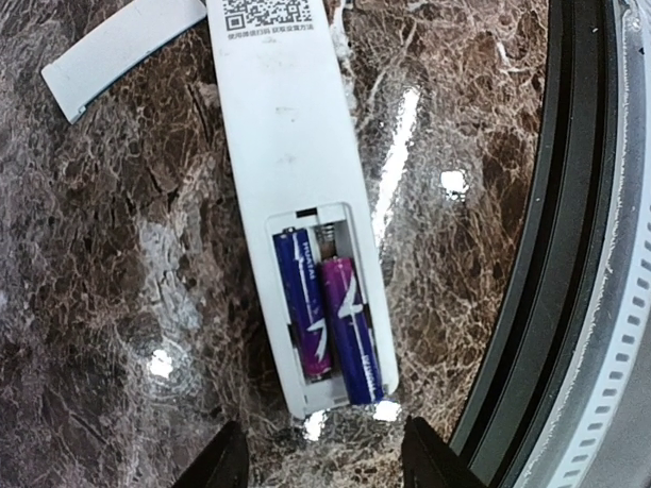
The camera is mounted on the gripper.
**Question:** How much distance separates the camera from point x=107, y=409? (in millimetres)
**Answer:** Estimated at 108 millimetres.

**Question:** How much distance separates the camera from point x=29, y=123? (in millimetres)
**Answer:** Estimated at 96 millimetres.

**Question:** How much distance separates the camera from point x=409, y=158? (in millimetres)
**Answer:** Estimated at 124 millimetres.

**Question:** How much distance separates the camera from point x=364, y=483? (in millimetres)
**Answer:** Estimated at 130 millimetres.

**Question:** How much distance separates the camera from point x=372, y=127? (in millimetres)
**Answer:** Estimated at 121 millimetres.

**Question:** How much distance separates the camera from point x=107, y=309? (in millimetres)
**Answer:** Estimated at 107 millimetres.

